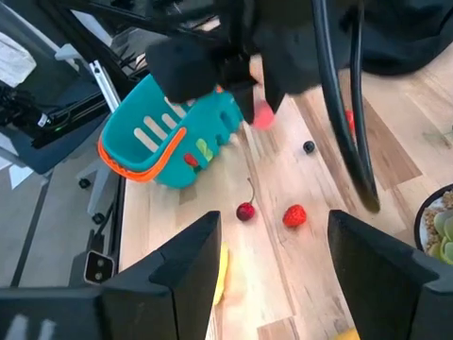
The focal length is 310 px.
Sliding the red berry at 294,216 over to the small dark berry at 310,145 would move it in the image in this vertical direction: up.
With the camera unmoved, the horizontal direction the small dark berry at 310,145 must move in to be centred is left.
